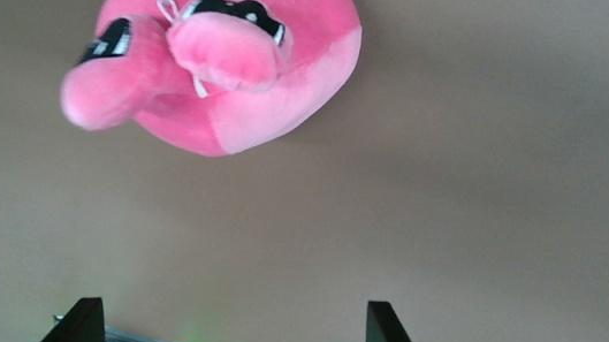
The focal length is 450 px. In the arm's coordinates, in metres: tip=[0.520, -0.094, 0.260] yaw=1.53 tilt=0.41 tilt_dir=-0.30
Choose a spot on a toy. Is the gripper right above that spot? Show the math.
Toy: at (226, 43)
Where the gripper would land: (273, 140)
Offset right in the image ≈ -0.014 m
Offset up in the image ≈ 0.079 m
Image right, in the arm's axes = (cos(yaw), sin(yaw)) = (cos(1.53), sin(1.53)) = (0.041, 0.999)
Image up, in the arm's axes = (-sin(yaw), cos(yaw)) = (-0.999, 0.041)
Move = offset right * image right + offset up * image up = -0.014 * (0.041, 0.999) + 0.079 * (-0.999, 0.041) = (-0.079, -0.011) m
Target = tip + move = (0.520, -0.094) + (-0.079, -0.011) = (0.441, -0.105) m
Distance to move = sqrt((-0.079)^2 + (-0.011)^2) = 0.080 m
Lined up (within 0.02 m)? 0.080 >= 0.02, so no
